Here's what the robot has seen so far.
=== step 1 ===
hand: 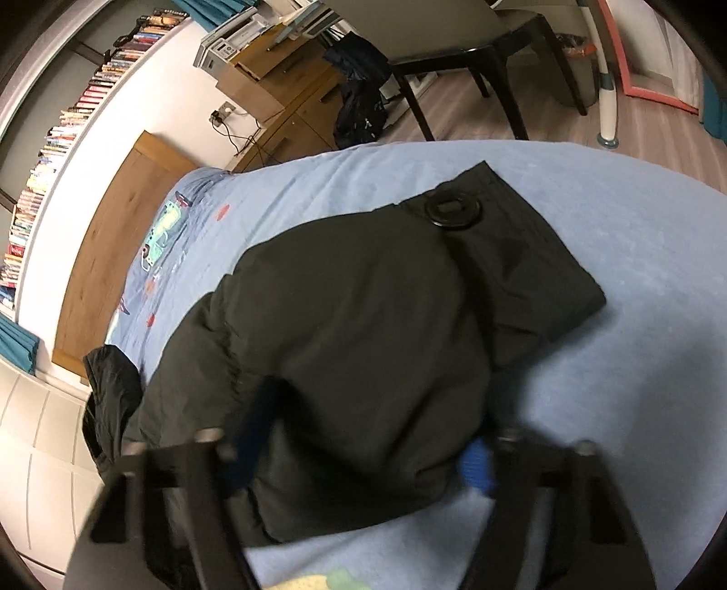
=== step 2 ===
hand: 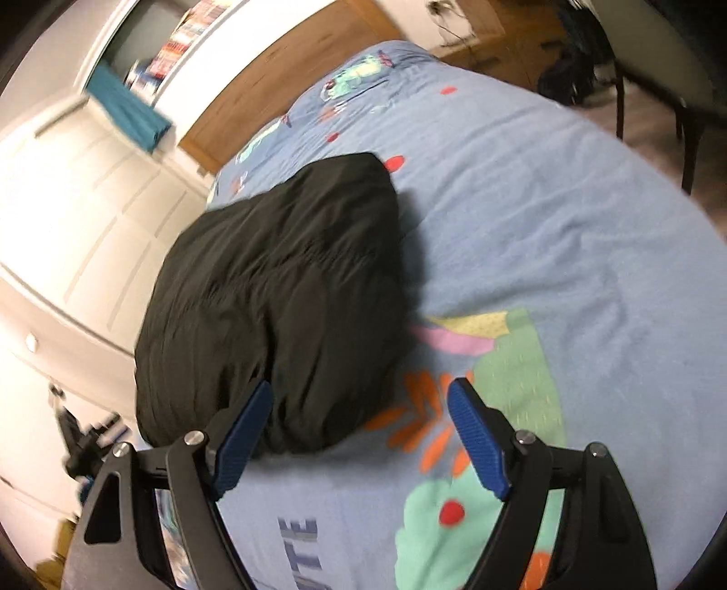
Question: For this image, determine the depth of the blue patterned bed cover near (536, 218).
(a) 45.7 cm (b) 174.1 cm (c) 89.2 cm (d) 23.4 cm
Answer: d

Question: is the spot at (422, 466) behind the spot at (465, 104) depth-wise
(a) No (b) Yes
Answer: a

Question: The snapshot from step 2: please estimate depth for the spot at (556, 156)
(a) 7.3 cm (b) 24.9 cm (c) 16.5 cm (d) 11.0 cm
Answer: b

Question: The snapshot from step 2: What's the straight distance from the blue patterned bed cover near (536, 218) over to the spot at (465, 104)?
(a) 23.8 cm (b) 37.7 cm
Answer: b

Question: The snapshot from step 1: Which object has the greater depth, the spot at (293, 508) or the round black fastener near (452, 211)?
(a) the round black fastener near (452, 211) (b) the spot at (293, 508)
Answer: a

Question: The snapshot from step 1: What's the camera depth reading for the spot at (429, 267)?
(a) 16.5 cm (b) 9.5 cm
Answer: b

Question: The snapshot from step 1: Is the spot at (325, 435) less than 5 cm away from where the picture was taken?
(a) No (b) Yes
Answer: a

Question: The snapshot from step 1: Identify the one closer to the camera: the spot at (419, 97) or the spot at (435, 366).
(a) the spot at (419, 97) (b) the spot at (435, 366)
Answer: b

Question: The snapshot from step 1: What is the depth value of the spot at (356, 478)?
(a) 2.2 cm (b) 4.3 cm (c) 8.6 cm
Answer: c

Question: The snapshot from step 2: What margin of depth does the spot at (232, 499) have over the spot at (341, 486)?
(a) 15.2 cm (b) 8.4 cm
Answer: b

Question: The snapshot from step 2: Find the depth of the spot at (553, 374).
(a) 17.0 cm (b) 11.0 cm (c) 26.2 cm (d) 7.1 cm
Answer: a

